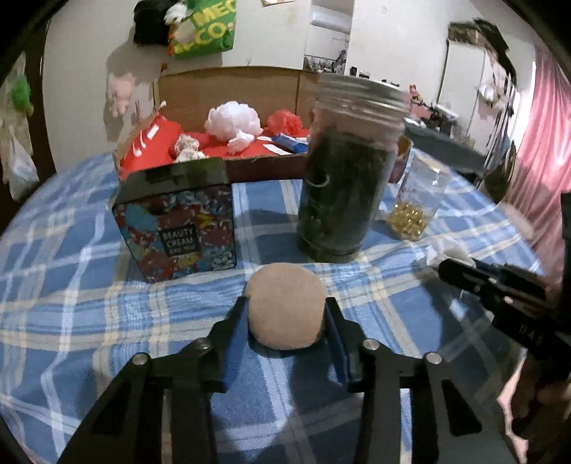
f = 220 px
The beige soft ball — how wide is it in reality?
About 3.9 cm
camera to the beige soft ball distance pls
About 11.0 cm
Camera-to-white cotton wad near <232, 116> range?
About 28.1 cm
